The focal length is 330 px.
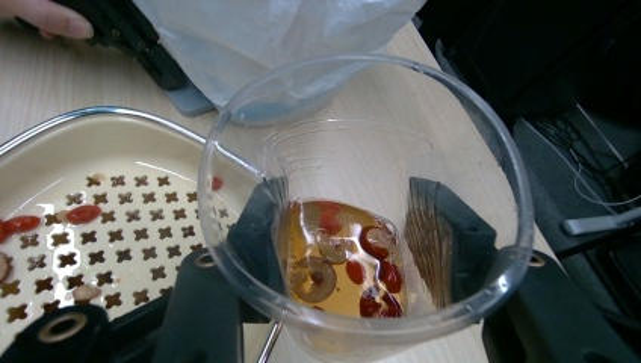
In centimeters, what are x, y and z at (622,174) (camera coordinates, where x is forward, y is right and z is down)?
(178.9, 165.7, -3.6)

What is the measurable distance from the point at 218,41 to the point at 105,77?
157 mm

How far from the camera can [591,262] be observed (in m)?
0.964

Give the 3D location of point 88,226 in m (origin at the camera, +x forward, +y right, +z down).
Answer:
(0.160, -0.114, 0.022)

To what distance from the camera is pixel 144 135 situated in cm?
17.4

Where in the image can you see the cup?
(363,220)

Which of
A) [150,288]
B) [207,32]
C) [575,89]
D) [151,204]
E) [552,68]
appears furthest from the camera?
[575,89]

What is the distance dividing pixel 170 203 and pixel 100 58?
0.815ft

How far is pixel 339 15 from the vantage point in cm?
23.6

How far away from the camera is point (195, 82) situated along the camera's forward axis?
11.56 inches

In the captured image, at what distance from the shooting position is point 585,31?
124.3cm

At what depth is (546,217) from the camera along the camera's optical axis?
1465 mm

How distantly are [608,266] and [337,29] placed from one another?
1.101 metres

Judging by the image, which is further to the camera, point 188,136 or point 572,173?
point 572,173

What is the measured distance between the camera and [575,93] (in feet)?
5.482

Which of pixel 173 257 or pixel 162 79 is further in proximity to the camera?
pixel 162 79

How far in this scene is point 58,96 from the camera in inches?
11.64

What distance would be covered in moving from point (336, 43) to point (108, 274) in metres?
0.217
